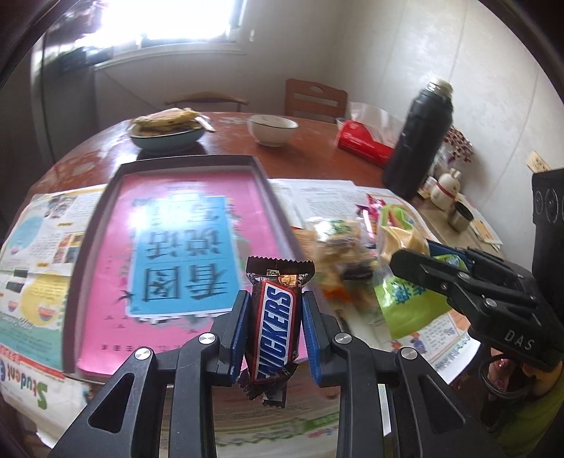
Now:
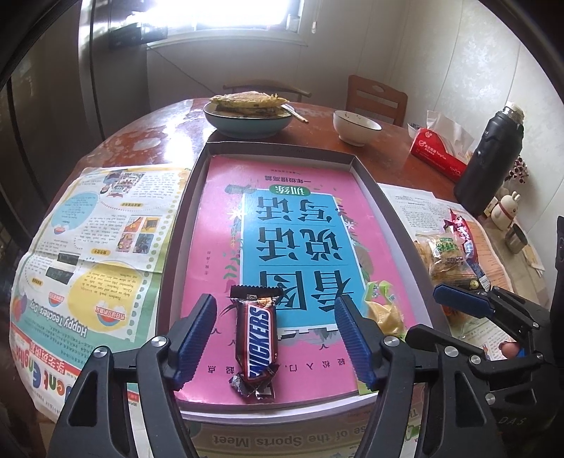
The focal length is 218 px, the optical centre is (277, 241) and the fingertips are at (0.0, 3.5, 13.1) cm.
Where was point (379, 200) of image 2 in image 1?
[269, 195]
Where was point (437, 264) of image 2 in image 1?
[322, 247]
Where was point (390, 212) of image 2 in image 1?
[275, 205]
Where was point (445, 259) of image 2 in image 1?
[330, 242]
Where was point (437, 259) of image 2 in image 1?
[323, 243]
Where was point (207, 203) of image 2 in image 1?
[116, 216]
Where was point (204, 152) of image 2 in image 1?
[118, 173]
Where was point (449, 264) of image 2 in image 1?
[336, 246]
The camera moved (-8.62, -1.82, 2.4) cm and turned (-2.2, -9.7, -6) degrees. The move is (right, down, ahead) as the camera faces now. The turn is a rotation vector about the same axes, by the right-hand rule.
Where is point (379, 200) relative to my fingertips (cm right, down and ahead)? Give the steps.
Same point in image 1: (269, 195)
Lens distortion: too large to triangulate
Depth ≈ 25.0 cm
Right of the camera ≈ 12.8 cm
Down from the camera ≈ -5.1 cm
Offset = (right, down, depth) - fingertips = (12.8, -5.1, 25.0) - (0.0, 3.5, 13.1) = (12.8, -8.6, 11.9) cm
Between the fingers? no
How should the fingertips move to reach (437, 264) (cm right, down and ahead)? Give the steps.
Same point in image 1: (322, 247)
Lens distortion: too large to triangulate
Depth ≈ 17.9 cm
Right of the camera ≈ 16.3 cm
Down from the camera ≈ 2.4 cm
Offset = (right, down, depth) - fingertips = (16.3, 2.4, 17.9) - (0.0, 3.5, 13.1) = (16.3, -1.1, 4.8) cm
Between the fingers? no
